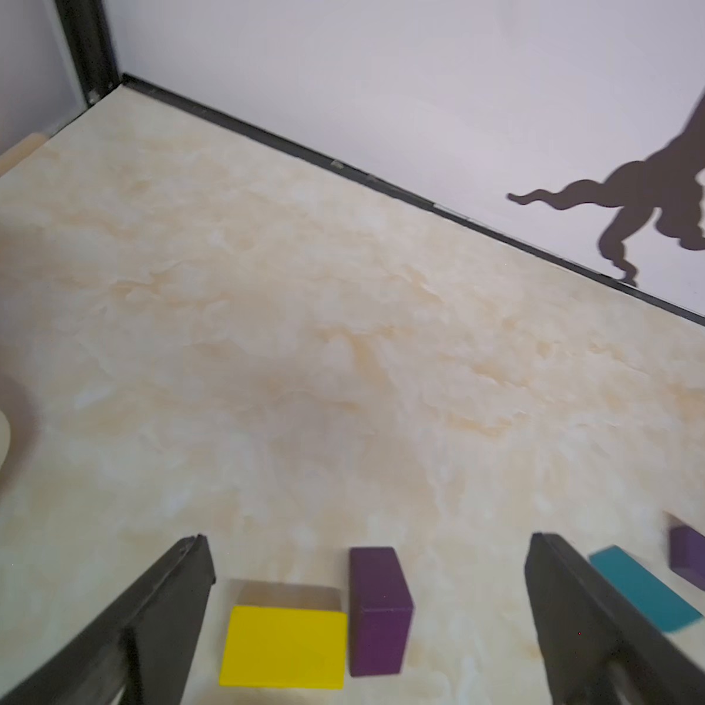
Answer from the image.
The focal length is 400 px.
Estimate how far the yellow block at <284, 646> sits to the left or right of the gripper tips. 40 millimeters to the left
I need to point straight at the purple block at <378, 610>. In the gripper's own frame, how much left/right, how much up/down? 6 millimeters to the right, then 119 millimeters down
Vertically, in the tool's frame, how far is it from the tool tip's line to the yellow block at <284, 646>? 128 millimeters down
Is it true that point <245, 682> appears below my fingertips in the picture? yes
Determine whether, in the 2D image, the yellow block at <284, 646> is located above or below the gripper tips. below
